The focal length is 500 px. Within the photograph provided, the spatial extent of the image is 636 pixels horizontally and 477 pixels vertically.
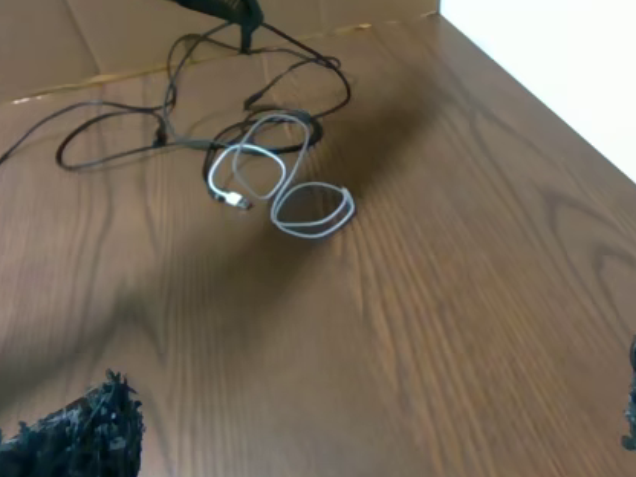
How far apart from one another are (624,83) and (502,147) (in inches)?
5.98

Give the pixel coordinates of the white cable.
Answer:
(271, 184)

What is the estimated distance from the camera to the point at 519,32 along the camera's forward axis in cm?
67.5

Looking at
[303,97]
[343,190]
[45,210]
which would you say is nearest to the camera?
[343,190]

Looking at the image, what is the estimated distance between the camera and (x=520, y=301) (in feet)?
1.461

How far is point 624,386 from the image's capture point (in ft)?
1.237

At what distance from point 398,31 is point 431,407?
0.692 metres

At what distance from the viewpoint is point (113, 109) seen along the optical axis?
786mm

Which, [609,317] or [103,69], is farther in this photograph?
[103,69]

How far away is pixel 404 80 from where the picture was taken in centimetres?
74.5

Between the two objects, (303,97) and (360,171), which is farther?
(303,97)

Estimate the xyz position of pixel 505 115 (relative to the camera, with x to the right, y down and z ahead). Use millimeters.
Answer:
(256, -168, 653)

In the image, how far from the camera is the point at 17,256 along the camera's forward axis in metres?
0.585

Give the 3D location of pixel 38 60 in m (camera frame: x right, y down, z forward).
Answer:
(-0.434, -0.279, 0.815)

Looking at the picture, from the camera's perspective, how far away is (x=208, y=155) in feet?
2.200

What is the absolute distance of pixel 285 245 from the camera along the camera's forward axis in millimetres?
537

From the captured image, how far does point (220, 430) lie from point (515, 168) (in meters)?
0.427

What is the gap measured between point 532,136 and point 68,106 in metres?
0.698
